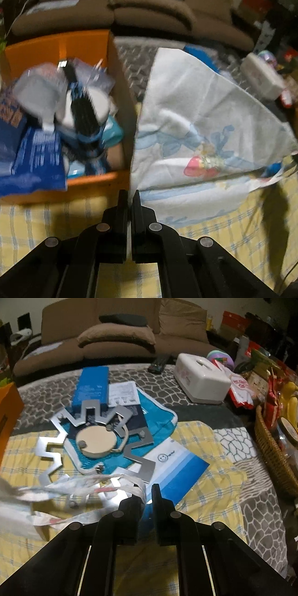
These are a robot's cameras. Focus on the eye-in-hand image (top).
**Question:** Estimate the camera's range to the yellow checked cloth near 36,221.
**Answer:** Approximately 16.1 cm.

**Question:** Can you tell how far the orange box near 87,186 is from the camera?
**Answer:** Estimated at 15.1 cm.

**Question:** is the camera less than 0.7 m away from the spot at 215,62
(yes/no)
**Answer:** Yes

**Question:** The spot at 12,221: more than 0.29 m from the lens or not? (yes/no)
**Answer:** No

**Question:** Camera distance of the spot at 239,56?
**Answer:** Looks like 115.7 cm.

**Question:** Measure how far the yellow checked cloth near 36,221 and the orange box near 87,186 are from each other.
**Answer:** My estimate is 10.1 cm.

